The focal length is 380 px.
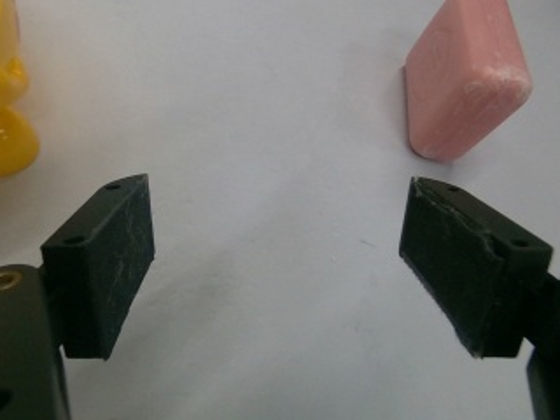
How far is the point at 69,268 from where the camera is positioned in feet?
0.228

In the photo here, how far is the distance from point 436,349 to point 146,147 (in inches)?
5.64

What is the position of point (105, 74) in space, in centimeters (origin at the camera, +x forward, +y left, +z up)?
(17.3, 8.2, 6.4)

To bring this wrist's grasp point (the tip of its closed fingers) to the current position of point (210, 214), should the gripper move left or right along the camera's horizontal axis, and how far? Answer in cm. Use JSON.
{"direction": "left", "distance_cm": 2.5}

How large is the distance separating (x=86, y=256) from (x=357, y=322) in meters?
0.108

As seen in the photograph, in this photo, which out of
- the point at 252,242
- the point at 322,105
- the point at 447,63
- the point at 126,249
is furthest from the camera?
the point at 322,105

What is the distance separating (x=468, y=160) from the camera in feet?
0.691

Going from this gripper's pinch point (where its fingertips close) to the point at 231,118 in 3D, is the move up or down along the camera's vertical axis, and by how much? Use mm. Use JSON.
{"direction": "up", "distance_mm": 39}

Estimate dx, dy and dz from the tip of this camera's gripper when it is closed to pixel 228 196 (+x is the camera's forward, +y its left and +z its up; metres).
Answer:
(0.051, 0.019, 0.001)

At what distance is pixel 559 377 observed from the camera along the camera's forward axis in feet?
0.219

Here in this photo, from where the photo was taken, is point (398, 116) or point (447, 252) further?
point (398, 116)

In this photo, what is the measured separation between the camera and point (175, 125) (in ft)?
0.557

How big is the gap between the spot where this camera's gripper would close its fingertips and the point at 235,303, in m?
0.051

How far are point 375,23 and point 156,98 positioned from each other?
0.519ft

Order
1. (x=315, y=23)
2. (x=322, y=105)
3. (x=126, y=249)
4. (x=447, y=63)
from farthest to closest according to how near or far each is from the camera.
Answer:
(x=315, y=23) → (x=322, y=105) → (x=447, y=63) → (x=126, y=249)

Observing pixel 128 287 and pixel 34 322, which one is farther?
pixel 128 287

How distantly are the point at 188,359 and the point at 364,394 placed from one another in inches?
2.48

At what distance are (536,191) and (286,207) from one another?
0.473 feet

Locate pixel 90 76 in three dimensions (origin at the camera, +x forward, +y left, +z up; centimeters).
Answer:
(17.0, 8.8, 6.2)

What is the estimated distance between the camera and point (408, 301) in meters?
0.158

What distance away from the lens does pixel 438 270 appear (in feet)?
0.308

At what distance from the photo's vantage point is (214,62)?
19.6 centimetres

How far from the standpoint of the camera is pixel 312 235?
0.528ft

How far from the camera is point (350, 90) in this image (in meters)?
0.213

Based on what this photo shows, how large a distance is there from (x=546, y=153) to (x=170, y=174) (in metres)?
0.216

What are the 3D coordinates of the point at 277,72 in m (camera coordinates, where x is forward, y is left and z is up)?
(0.205, 0.002, 0.074)

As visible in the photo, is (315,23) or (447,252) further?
(315,23)
